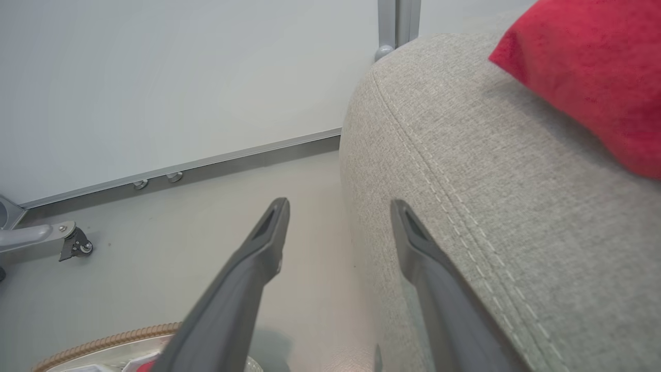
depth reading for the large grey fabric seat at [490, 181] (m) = 0.11
